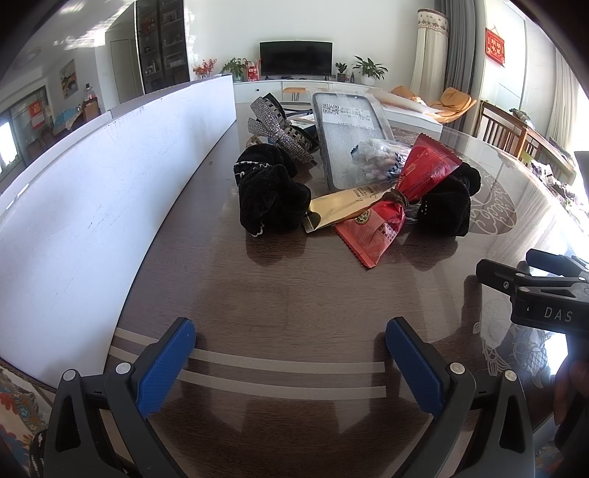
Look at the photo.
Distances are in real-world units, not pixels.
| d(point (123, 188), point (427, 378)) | 0.190 m |
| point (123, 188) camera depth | 0.116 m |
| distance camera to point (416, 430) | 0.073 m |
